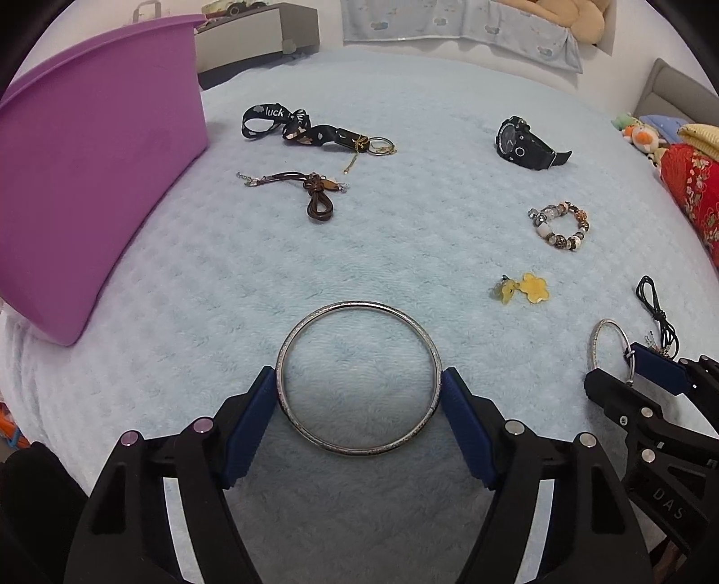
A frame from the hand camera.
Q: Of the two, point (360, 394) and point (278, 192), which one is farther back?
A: point (278, 192)
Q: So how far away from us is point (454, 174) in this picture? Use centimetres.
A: approx. 20.9 cm
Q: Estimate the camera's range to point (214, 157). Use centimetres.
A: approx. 24.9 cm
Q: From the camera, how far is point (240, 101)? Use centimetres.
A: approx. 39.4 cm
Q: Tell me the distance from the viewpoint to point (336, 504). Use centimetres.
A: approx. 8.6 cm
